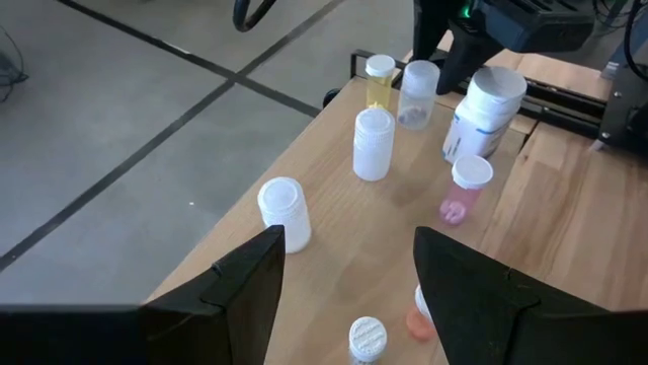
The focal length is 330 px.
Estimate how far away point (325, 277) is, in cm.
24.9
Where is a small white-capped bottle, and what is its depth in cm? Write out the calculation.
Location: (279, 199)
Edge pixels: (264, 221), (307, 208)
Span in the image = √((307 − 264)² + (221 − 208)²) = 45 px
Real span ≈ 3.1 cm
Distance = focal length × real span ÷ span in the image = 330 × 3.1 ÷ 45 = 22.7 cm
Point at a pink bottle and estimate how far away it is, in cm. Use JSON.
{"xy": [471, 167], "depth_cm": 22.8}
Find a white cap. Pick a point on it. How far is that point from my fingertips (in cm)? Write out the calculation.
Where the fingertips would meet: at (356, 242), depth ≈ 11.0 cm
White cap: at (368, 334), depth ≈ 15.9 cm
Ahead = object depth − fingertip depth = 15.9 − 11.0 = 4.9 cm
Right of the fingertips ≈ 1.0 cm
Down from the fingertips ≈ 5.3 cm
Straight-line distance = √(ahead² + right² + down²) = √(4.9² + 1.0² + 5.3²) = 7.3 cm
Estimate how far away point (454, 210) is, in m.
0.264
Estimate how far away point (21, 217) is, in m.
1.496
